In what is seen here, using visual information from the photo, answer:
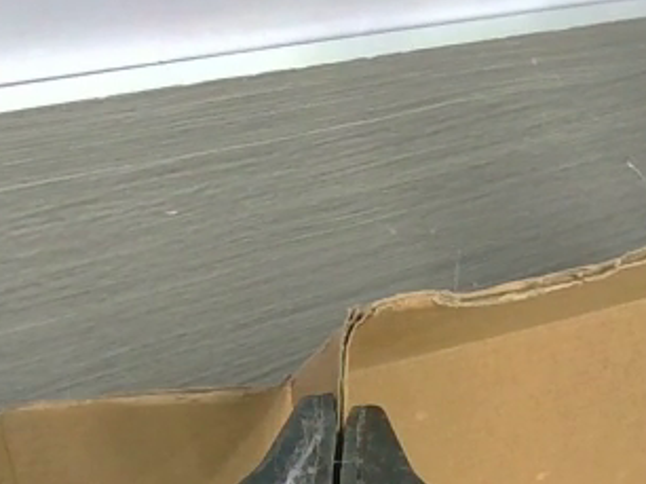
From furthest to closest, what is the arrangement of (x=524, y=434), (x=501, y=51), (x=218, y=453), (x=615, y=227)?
(x=501, y=51), (x=615, y=227), (x=524, y=434), (x=218, y=453)

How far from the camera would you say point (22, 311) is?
0.357 m

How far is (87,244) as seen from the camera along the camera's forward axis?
37.9cm

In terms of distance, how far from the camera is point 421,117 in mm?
461

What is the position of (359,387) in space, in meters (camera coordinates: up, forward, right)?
(-0.033, 0.185, 0.008)

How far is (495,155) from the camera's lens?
1.511 ft

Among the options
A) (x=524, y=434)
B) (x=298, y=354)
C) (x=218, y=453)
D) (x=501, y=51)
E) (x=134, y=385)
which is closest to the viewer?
(x=218, y=453)

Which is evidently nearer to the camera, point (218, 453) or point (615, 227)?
point (218, 453)

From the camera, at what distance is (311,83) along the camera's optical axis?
455 millimetres

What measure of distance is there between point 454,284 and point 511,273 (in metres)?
0.034

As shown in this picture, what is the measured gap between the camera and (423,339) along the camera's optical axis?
7.26 inches

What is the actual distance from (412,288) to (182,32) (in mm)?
178

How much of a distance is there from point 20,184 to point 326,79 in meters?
0.170

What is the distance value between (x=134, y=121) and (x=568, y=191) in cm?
23.6

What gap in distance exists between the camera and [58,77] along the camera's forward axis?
0.419m

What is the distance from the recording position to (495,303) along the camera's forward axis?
186 mm

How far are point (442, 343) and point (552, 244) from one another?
0.886 ft

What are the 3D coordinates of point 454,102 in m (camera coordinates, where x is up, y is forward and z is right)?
(0.077, 0.472, 0.074)

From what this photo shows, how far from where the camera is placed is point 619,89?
509 millimetres

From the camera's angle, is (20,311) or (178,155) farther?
(178,155)

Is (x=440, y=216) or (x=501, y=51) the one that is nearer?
(x=440, y=216)

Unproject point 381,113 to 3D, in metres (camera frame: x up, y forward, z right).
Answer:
(0.069, 0.457, 0.032)

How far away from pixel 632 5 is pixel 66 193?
1.251 ft
